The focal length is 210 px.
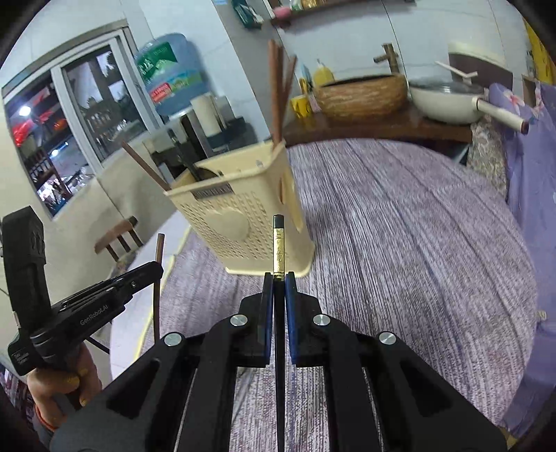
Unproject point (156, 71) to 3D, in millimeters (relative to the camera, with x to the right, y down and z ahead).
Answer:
(-504, -630, 600)

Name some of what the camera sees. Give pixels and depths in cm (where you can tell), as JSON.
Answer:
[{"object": "gold band", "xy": [279, 250]}, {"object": "cream perforated utensil holder", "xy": [240, 223], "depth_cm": 22.2}, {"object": "white pan", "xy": [448, 101]}]

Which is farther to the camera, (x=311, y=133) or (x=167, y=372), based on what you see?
(x=311, y=133)

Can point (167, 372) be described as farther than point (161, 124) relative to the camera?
No

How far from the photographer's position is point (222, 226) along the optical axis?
0.235 meters

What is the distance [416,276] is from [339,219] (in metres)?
0.147

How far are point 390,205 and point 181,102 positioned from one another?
885 millimetres

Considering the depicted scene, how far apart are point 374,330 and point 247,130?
3.134ft

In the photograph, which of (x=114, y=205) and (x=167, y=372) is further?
(x=114, y=205)

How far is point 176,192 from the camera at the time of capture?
0.215 meters

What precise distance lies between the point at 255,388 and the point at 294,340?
0.544ft

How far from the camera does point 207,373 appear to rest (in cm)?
4.7

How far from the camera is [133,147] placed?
32.50 inches

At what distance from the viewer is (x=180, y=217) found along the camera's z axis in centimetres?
53.1

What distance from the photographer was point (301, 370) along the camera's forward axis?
17.2 centimetres

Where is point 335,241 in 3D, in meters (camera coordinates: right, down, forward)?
(0.078, 0.024, 0.287)

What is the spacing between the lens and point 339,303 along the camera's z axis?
21.8 cm

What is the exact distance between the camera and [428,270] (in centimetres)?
19.8
